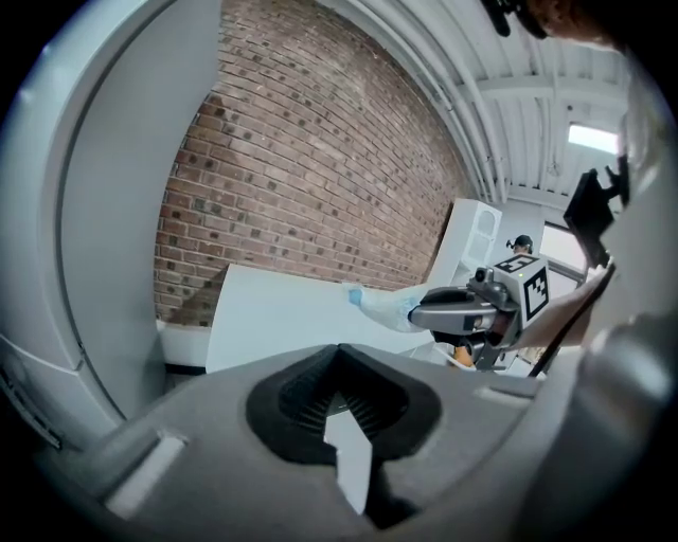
- pixel (224, 221) or pixel (254, 240) nearer camera: Pixel (224, 221).
- pixel (214, 214) or pixel (402, 163) nearer camera: Pixel (214, 214).
- pixel (459, 315) or pixel (204, 327) nearer camera: Pixel (459, 315).
- d(pixel (452, 215), pixel (214, 214)): 2148 millimetres.
- pixel (204, 327) to pixel (459, 315) dist: 1073 millimetres.
- pixel (452, 215) camera distance: 1588 millimetres.
- Distance (pixel (254, 240), pixel (224, 221)): 169 millimetres.
